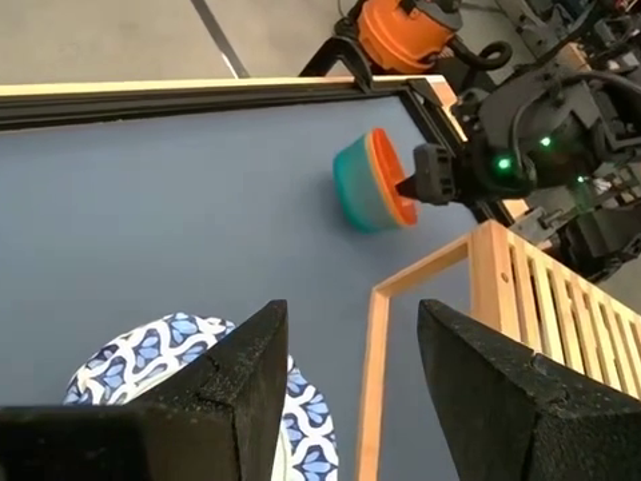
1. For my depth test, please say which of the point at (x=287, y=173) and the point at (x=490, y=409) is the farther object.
the point at (x=287, y=173)
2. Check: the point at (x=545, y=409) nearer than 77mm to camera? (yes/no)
yes
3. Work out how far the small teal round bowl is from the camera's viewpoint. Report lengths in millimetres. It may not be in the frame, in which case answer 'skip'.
493mm
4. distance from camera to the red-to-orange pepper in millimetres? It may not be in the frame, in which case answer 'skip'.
skip
